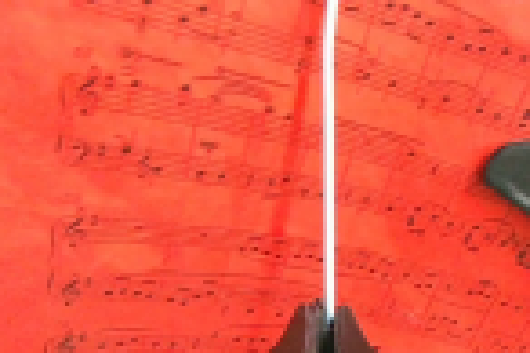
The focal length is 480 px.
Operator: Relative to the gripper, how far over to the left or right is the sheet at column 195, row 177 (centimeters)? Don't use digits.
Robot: left four centimetres
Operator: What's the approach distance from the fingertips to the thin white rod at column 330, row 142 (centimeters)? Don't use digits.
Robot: three centimetres
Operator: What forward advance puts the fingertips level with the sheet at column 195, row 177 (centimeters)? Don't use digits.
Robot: three centimetres
